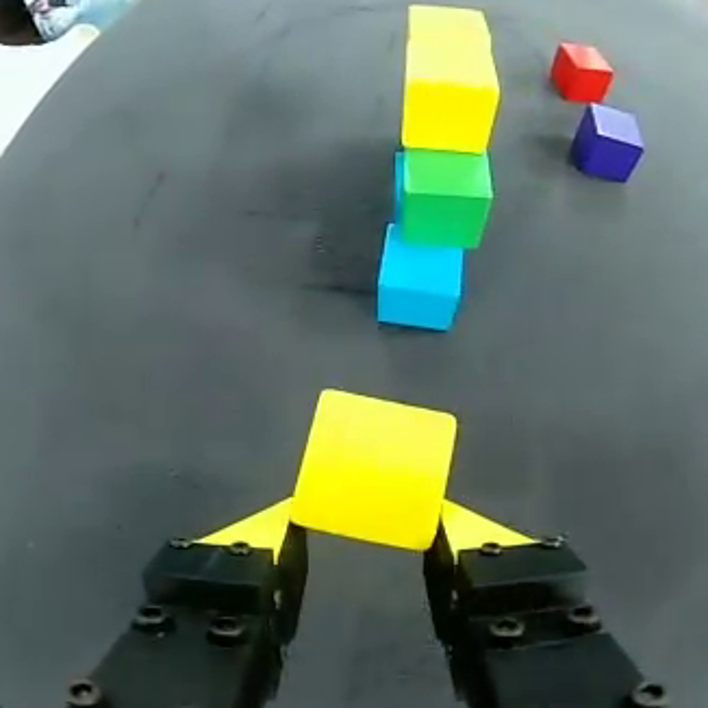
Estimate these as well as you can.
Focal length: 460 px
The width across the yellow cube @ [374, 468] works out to 3.1 centimetres.
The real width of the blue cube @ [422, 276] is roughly 3.0 centimetres.
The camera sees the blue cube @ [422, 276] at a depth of 16.7 centimetres.
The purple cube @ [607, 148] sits 21.0 centimetres from the camera.
